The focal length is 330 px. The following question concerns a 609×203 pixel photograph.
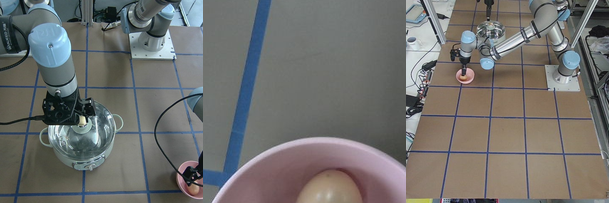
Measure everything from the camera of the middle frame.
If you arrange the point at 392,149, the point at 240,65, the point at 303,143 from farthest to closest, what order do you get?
the point at 240,65
the point at 392,149
the point at 303,143

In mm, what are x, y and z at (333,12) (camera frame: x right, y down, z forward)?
(23, -69, 260)

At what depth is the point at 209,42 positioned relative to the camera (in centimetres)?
26.0

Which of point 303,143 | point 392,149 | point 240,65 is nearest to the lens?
point 303,143

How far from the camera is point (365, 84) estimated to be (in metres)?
0.245

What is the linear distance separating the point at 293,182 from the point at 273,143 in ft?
0.124

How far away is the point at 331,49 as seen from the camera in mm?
253

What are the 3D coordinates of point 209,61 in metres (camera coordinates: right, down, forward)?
(-0.073, -0.030, 0.256)

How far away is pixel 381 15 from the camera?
0.846 feet

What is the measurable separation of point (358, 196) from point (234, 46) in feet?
0.477

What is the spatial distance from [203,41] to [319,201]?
0.153m

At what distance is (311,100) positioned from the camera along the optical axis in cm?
24.4

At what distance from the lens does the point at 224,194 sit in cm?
17.9

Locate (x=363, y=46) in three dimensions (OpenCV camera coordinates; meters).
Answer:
(0.045, -0.042, 0.253)

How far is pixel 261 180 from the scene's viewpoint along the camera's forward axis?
0.197 metres

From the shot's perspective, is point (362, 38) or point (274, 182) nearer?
point (274, 182)

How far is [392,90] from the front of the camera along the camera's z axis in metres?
0.243

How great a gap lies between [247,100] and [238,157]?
1.70 inches

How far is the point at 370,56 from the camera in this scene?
25.0 centimetres

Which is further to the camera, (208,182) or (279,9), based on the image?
(279,9)

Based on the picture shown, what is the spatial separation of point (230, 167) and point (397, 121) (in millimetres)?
125

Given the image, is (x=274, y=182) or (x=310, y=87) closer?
(x=274, y=182)

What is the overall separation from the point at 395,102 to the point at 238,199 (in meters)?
0.130
